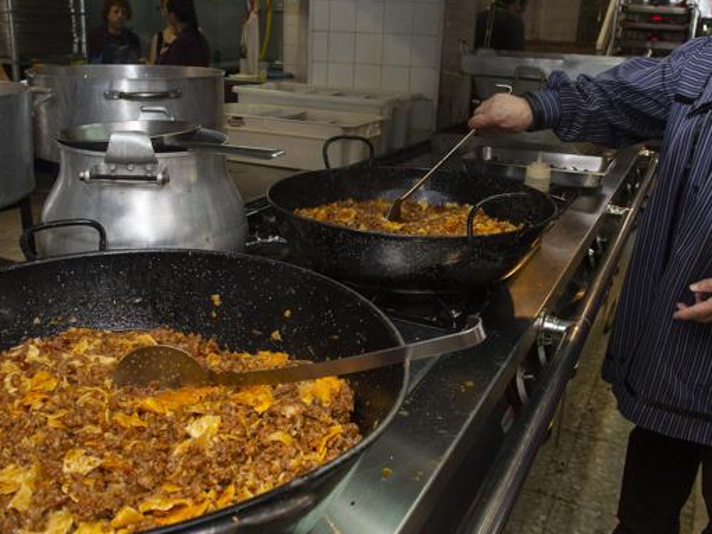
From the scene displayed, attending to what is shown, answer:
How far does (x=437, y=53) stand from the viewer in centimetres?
325

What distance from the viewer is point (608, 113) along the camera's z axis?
5.61 feet

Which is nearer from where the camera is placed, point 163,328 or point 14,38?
point 163,328

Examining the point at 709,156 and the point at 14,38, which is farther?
the point at 14,38

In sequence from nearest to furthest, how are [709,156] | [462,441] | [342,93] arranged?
[462,441]
[709,156]
[342,93]

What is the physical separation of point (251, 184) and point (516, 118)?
86 centimetres

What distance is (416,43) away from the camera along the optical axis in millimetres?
3269

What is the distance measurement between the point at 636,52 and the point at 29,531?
4.17 metres

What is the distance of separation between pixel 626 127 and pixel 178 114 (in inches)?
44.4

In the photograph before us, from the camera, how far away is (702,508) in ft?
7.76

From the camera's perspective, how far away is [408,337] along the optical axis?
112 centimetres

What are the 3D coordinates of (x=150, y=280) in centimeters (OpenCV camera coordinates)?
(-31, 2, 100)

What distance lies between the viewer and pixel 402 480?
808 mm

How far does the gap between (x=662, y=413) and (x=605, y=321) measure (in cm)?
144

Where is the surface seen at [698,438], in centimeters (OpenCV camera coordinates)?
(74, 37, 151)

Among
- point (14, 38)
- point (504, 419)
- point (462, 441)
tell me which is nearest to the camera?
point (462, 441)

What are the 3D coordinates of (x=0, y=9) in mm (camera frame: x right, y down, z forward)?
(-2037, -1479, 3677)

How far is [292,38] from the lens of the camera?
13.6ft

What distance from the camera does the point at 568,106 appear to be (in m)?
1.70

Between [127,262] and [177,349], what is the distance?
0.61ft

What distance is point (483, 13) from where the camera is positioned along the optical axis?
4.08 m

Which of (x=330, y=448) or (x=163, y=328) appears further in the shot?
(x=163, y=328)

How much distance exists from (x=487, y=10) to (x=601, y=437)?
2665 millimetres
